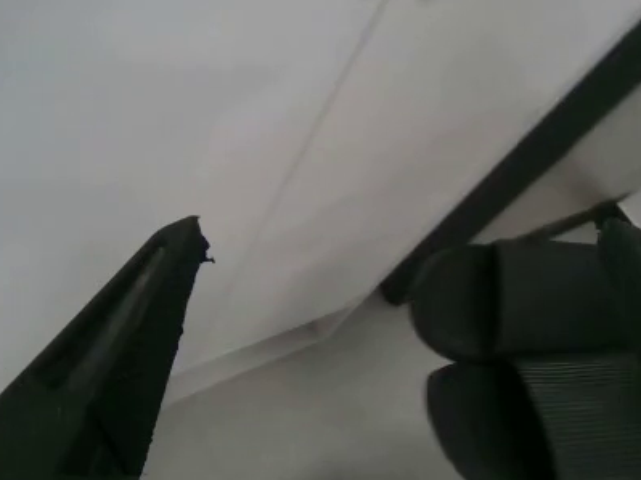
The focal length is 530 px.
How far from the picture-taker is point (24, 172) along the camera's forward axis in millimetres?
245

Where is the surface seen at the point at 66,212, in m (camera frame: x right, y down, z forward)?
(-0.128, -0.014, 0.277)

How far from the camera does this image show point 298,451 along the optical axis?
0.845 meters

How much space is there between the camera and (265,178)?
0.365m

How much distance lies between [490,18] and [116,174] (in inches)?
10.98

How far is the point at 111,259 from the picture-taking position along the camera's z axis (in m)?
0.327

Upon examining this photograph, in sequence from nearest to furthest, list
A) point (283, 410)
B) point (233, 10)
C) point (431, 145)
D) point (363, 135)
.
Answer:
point (233, 10), point (363, 135), point (431, 145), point (283, 410)

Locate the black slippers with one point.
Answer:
(524, 358)

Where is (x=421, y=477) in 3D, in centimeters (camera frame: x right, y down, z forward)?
(17.6, 41.4, 89.1)

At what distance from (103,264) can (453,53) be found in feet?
0.919

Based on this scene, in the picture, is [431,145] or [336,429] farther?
[336,429]

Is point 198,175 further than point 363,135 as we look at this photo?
No

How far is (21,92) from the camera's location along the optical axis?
0.713ft

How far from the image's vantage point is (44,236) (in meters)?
0.280

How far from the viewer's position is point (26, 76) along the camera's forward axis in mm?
214

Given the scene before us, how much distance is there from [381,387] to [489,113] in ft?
2.036

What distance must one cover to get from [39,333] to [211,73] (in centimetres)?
19.6

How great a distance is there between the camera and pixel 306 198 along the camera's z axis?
16.69 inches
